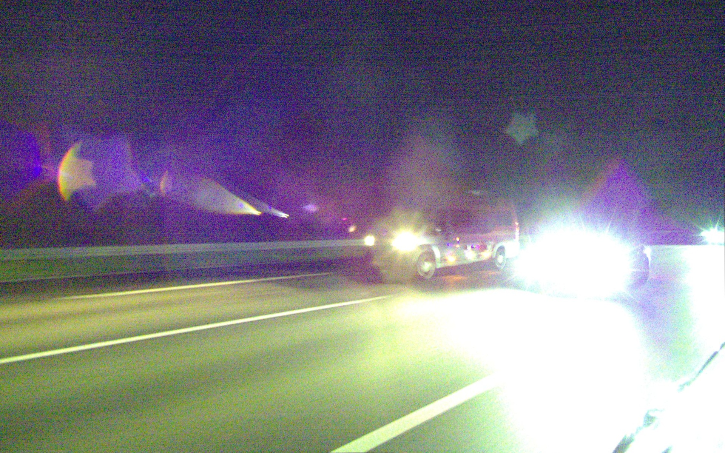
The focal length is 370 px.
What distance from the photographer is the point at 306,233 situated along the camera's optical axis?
20.2 meters

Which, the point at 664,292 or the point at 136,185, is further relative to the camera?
the point at 136,185

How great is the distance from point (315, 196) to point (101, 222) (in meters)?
9.91

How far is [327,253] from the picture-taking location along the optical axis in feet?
58.2

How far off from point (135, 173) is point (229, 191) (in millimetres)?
7801

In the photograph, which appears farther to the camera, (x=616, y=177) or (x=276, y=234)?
(x=616, y=177)

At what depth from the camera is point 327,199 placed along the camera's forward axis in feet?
81.8

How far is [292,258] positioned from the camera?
16.3 metres

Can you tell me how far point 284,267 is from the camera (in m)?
13.2

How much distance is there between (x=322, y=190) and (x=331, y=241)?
18.3ft

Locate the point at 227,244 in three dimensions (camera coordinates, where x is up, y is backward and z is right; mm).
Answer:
(-859, -14765, -5149)

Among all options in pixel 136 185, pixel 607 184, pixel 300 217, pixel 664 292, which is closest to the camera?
pixel 664 292

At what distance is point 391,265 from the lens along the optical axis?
11.1 m

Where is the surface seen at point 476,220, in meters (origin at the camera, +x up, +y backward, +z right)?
(0.04, -12.18, 3.87)

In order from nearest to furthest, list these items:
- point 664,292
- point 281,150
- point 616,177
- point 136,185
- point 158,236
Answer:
1. point 664,292
2. point 158,236
3. point 136,185
4. point 281,150
5. point 616,177

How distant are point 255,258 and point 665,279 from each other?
1366cm

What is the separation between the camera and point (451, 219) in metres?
11.6

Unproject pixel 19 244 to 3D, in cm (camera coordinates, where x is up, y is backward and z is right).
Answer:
(-66, -1161, -1048)

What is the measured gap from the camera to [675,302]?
7.24 m

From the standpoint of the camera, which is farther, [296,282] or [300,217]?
[300,217]

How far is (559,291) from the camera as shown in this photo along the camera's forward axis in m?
8.50

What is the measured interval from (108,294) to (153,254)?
5.93 metres

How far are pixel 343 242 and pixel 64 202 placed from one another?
13323 mm
